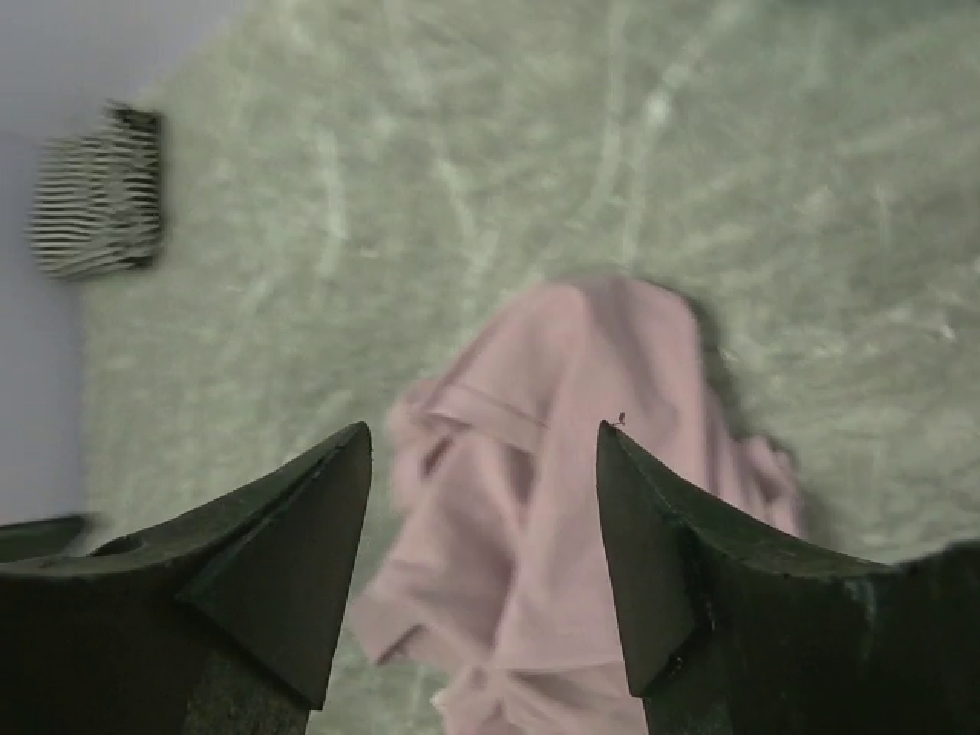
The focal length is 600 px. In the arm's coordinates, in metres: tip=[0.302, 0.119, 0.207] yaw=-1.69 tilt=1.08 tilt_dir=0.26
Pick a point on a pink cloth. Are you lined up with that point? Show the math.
Pink cloth: at (487, 590)
Going straight down, the gripper lands at: (696, 428)
Gap right in the picture ~ -0.104 m
Gap up in the picture ~ -0.085 m
Picture right, in the arm's axes = (cos(yaw), sin(yaw)) = (cos(-1.69), sin(-1.69)) = (-0.119, -0.993)
Picture up, in the arm's axes = (-sin(yaw), cos(yaw)) = (0.993, -0.119)
Move = gap right * picture right + gap up * picture up = -0.104 * (-0.119, -0.993) + (-0.085) * (0.993, -0.119) = (-0.072, 0.113) m
Goal = tip + move = (0.302, 0.119) + (-0.072, 0.113) = (0.230, 0.232) m
Length of the move = sqrt((-0.072)**2 + 0.113**2) = 0.134 m
Lined up (within 0.02 m)? 0.134 >= 0.02, so no
